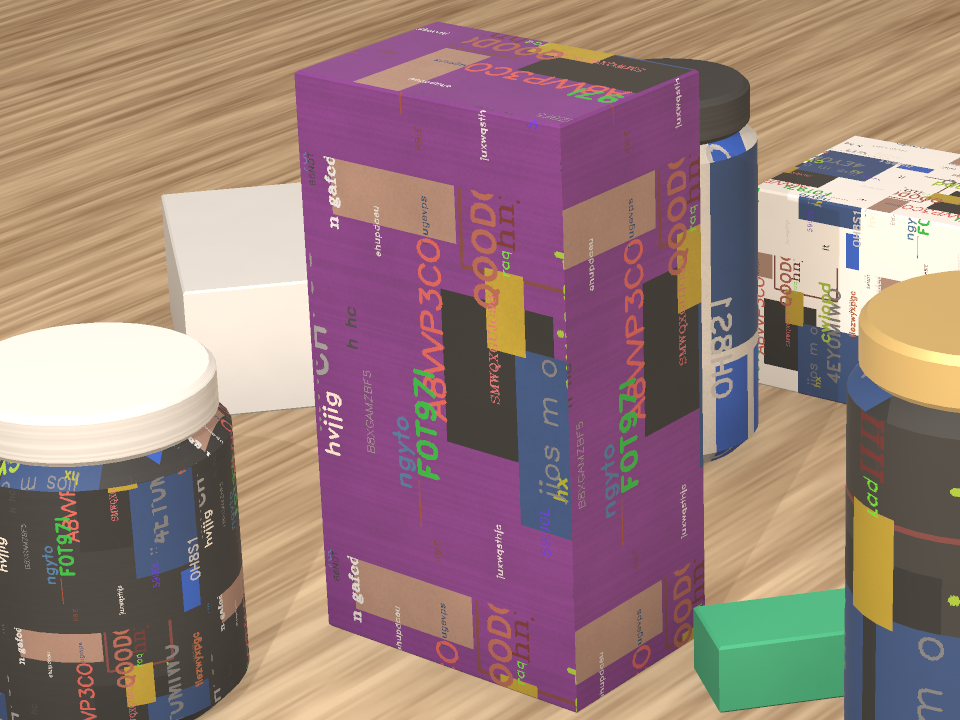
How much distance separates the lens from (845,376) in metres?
1.056

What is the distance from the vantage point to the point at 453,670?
88.4cm

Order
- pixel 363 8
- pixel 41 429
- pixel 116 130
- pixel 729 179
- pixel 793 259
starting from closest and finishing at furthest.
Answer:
1. pixel 41 429
2. pixel 729 179
3. pixel 793 259
4. pixel 116 130
5. pixel 363 8

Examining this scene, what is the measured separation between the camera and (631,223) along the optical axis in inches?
32.51

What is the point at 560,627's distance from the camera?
85.0 centimetres

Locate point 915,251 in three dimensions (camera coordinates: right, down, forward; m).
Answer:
(0.148, -0.037, 1.021)

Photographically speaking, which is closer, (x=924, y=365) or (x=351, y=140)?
(x=924, y=365)

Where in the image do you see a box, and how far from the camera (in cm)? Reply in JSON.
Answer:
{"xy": [507, 353], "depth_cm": 83.0}

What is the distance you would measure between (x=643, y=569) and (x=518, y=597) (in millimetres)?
38

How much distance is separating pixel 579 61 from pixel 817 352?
0.805 ft

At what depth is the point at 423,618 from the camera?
88.6 cm

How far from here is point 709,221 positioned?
38.56 inches

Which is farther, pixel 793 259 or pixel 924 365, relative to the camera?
pixel 793 259

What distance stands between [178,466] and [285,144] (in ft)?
1.823

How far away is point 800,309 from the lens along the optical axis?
41.66 inches

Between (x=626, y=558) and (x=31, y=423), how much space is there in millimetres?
174

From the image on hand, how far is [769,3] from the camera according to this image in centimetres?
156.3

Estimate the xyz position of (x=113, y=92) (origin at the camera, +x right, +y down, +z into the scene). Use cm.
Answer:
(-17.8, -13.0, 145.6)
